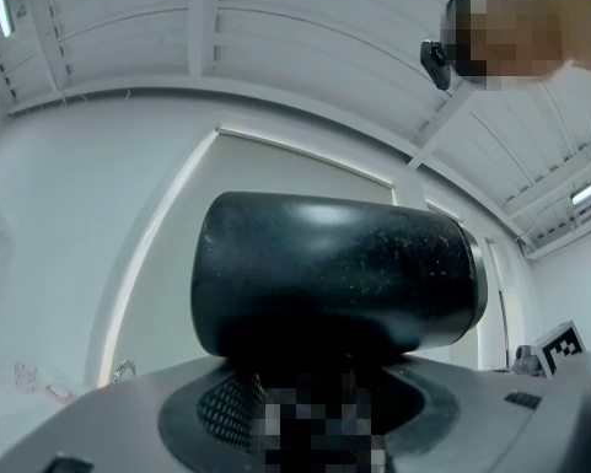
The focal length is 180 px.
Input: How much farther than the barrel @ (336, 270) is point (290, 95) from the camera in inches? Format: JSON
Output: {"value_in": 45.9}
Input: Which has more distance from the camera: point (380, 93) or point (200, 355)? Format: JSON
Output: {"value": "point (380, 93)"}
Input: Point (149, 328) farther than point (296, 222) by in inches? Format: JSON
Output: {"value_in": 23.9}
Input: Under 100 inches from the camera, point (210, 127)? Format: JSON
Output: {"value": true}
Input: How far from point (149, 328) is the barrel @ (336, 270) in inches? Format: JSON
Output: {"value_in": 40.1}
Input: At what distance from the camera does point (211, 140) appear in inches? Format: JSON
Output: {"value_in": 52.3}
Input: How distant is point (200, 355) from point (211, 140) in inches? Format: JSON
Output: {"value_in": 56.6}
